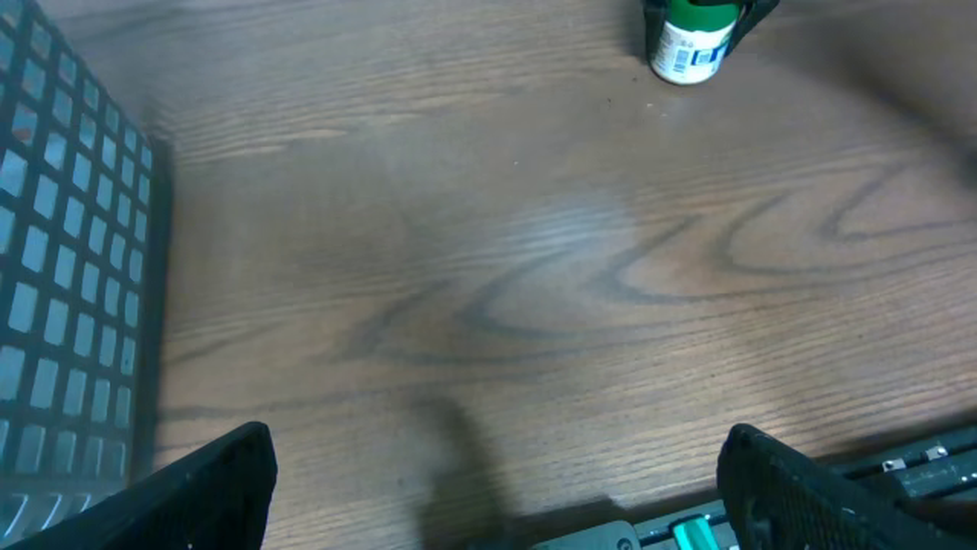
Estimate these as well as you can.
Question: Which way, and how far, should the hand shift sideways to be centered on the bottle in cm?
Answer: right 17.4 cm

Question: Tell me the distance from the viewpoint to the bottle. [cm]
Answer: 41.9 cm

Question: In the end effector frame, what up/down move lines me up with the bottle in cm?
Answer: up 7.6 cm

